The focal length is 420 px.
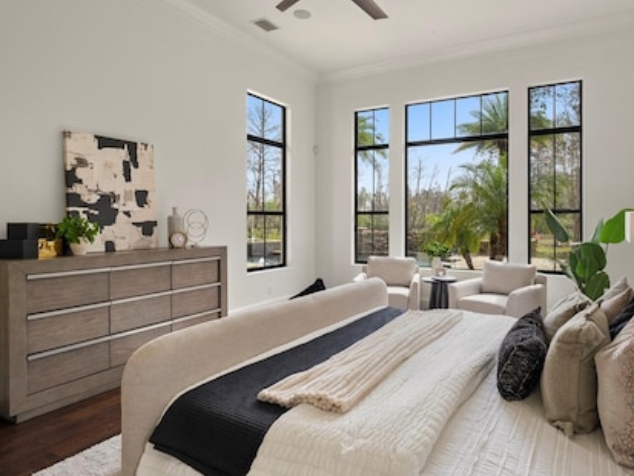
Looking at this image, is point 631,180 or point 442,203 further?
point 442,203

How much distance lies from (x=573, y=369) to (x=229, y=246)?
419cm

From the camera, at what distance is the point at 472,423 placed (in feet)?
4.63

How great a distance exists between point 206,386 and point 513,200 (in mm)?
4286

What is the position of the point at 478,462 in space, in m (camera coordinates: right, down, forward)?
(0.48, 0.65, 1.20)

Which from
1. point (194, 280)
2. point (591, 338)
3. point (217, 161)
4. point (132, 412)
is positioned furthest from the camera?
point (217, 161)

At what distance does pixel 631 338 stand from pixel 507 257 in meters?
4.01

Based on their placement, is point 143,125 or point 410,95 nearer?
point 143,125

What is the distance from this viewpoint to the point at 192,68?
453 cm

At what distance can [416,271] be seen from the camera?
492 centimetres

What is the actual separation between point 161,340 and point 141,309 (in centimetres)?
200

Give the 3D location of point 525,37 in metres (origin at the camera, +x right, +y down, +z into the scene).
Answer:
(2.47, -2.36, 4.46)

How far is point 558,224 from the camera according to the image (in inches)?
156

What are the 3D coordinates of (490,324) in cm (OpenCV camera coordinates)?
(107, 53, 245)

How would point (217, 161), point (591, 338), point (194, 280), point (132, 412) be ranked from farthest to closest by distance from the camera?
point (217, 161), point (194, 280), point (132, 412), point (591, 338)

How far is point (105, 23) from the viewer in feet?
12.4

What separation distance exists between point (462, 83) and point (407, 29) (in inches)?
42.9

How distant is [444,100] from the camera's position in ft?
17.6

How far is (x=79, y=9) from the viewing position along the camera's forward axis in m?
3.60

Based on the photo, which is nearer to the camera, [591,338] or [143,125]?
[591,338]

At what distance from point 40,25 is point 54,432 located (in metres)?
2.86

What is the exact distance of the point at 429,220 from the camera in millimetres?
5581

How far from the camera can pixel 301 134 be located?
241 inches
